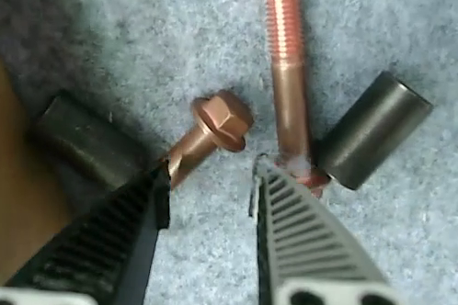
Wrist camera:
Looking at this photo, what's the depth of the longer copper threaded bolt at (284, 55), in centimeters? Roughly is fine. 11 cm
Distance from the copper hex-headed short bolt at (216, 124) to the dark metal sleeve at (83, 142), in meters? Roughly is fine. 0.04 m
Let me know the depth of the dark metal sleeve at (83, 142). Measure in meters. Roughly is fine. 0.12 m
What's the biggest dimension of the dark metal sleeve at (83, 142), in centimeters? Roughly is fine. 3 cm
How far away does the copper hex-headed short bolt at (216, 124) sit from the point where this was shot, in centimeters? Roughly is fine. 12 cm
